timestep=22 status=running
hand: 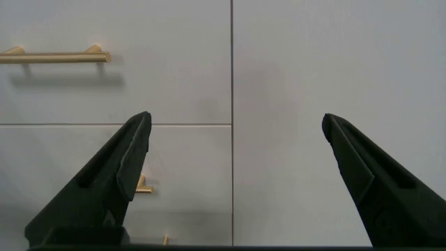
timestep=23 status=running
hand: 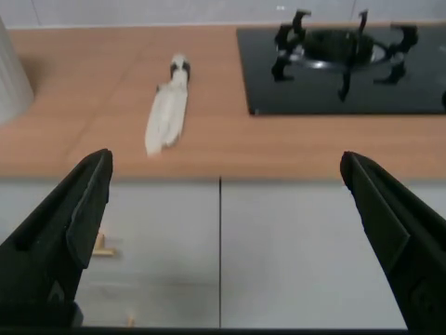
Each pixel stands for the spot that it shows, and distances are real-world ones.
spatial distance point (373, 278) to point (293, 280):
13.1 cm
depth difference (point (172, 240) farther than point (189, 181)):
7.7 cm
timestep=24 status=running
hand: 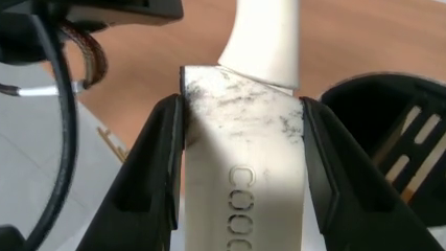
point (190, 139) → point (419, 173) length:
19.8 cm
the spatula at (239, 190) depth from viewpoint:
12.4 cm
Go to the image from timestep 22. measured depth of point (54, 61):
25.6 cm
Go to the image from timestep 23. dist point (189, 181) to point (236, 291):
28.1 cm
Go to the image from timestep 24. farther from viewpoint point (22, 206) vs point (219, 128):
point (22, 206)
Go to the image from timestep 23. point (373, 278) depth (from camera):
51.8 cm
